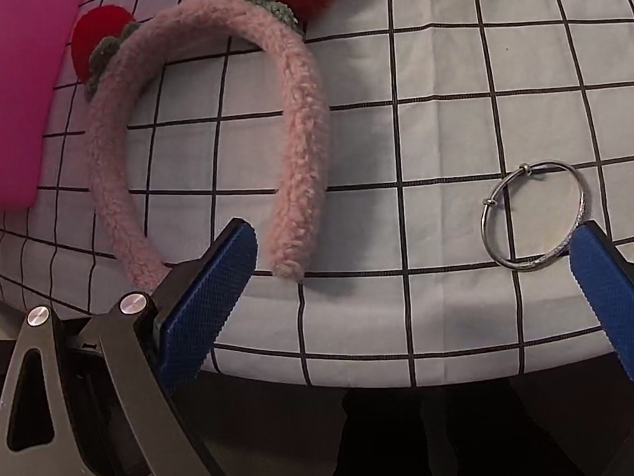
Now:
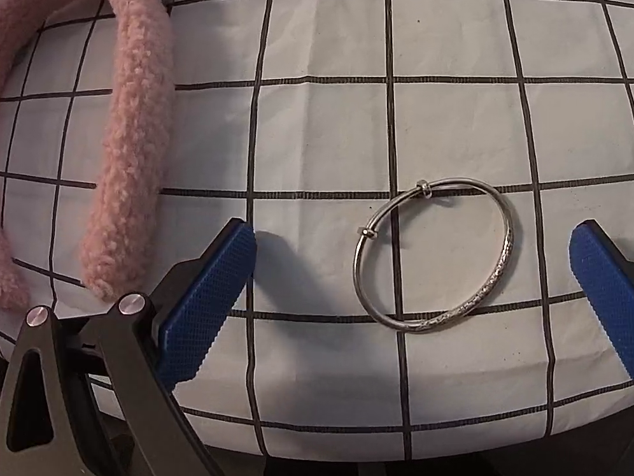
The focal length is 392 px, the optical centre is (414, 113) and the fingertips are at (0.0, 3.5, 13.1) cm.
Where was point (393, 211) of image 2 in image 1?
[504, 187]
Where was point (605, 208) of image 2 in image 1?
out of view
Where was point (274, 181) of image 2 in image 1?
[418, 173]
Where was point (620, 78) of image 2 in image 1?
out of view
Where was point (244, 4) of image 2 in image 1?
[369, 40]
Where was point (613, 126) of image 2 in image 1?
out of view
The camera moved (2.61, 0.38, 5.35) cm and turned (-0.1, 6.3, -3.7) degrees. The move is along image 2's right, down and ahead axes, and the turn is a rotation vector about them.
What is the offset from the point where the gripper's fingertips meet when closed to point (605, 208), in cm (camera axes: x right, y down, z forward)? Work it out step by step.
Match in image 1: out of view, so can't triangulate
Depth ≈ 12.4 cm
Right of the camera ≈ 6.7 cm
Down from the camera ≈ 3.4 cm
Offset = (right, down, depth) - fingertips = (6.7, 3.4, 12.4) - (0.0, 3.5, 13.1) = (6.7, -0.1, -0.7) cm
Between the fingers? no
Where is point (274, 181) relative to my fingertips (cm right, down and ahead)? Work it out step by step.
Match in image 1: (418, 173)
Lens distortion: too large to triangulate
Depth ≈ 11.8 cm
Right of the camera ≈ -4.5 cm
Down from the camera ≈ 2.2 cm
Offset = (right, down, depth) - fingertips = (-4.5, 2.2, 11.8) - (0.0, 3.5, 13.1) = (-4.5, -1.3, -1.3) cm
Between the fingers? maybe
